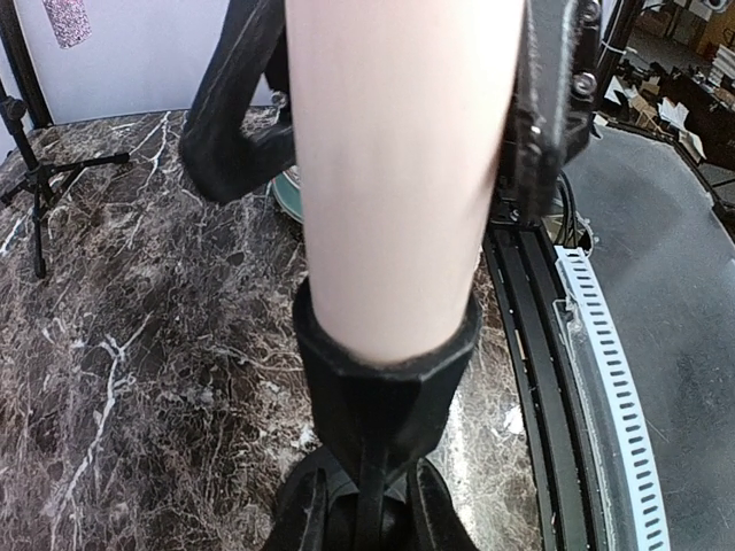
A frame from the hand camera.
| range to the surface at <231, 284> | 33.7 centimeters |
| the surface at <164, 327> camera distance | 30.4 centimeters |
| viewer distance to the surface at <369, 307> | 6.2 centimeters |
